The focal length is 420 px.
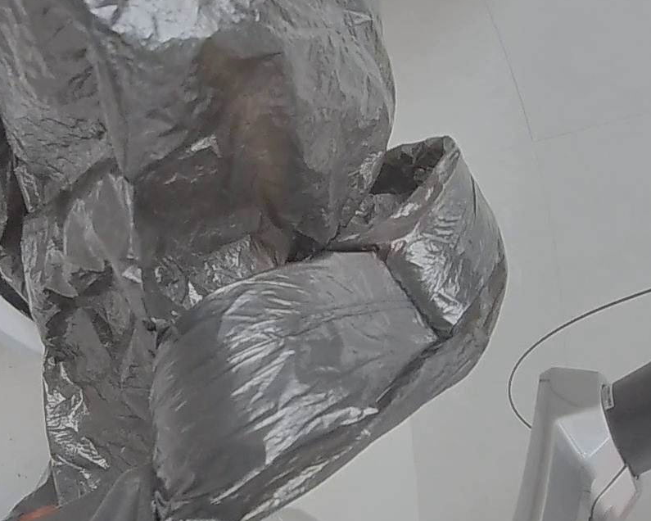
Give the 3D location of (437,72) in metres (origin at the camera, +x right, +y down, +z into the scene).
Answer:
(0.258, -0.389, 0.903)

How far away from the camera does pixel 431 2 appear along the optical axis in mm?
856

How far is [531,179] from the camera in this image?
888mm

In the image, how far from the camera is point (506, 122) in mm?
875

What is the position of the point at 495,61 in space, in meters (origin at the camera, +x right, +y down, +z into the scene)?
(0.365, -0.388, 0.846)

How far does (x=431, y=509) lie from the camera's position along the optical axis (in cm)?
118.2

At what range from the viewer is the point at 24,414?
0.32 metres

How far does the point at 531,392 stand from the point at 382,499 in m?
0.42

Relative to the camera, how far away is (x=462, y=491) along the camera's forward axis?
3.709 ft

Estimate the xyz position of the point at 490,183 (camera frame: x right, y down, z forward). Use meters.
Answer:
(0.355, -0.157, 0.925)

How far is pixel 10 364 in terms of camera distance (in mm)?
317

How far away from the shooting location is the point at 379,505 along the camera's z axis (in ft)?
3.19

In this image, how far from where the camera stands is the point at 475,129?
905mm
